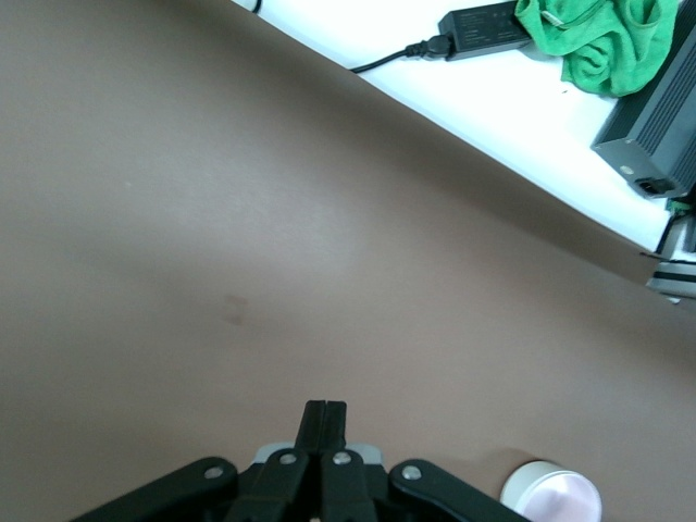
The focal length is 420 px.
Is the spot at pixel (241, 396) farther from the camera than the spot at pixel (573, 89), or is it the other way around?
Answer: The spot at pixel (573, 89)
Distance from camera to the spot at pixel (344, 244): does it exceed 12 inches? Return a boolean.
Answer: True
Give me the direct distance from the spot at pixel (376, 472) to the spot at pixel (520, 169).
Answer: Approximately 18.9 inches
Does the camera see the spot at pixel (376, 472) from a shorter distance than the spot at pixel (302, 234)? Return a boolean.
Answer: True
Estimate depth: the spot at pixel (521, 375).
Answer: Approximately 21.0 inches
What depth does the camera see the spot at pixel (520, 169) at?
Answer: Approximately 20.3 inches
